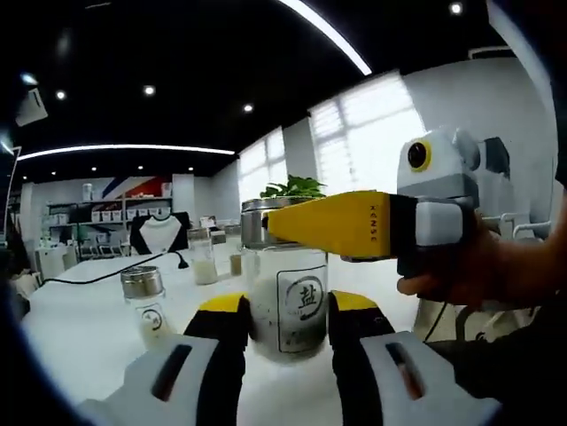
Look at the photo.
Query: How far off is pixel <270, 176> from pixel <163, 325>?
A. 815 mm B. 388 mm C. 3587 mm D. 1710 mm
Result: C. 3587 mm
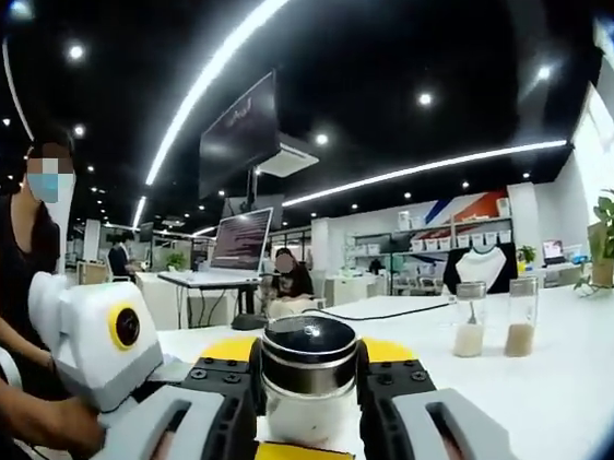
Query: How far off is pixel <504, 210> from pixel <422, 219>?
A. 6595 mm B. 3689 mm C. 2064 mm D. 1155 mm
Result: C. 2064 mm
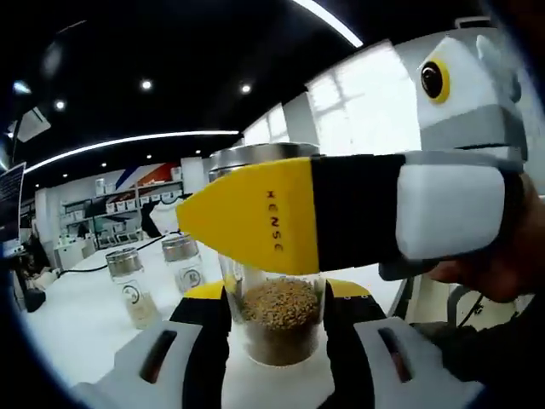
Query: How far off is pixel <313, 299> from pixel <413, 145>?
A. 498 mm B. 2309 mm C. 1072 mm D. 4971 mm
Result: B. 2309 mm
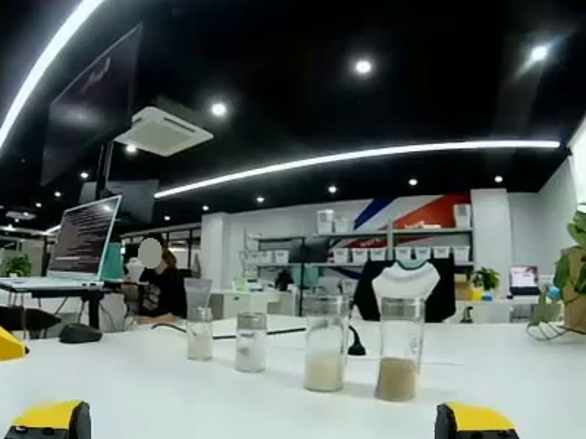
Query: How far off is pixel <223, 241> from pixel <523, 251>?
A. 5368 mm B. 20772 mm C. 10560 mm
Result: A. 5368 mm
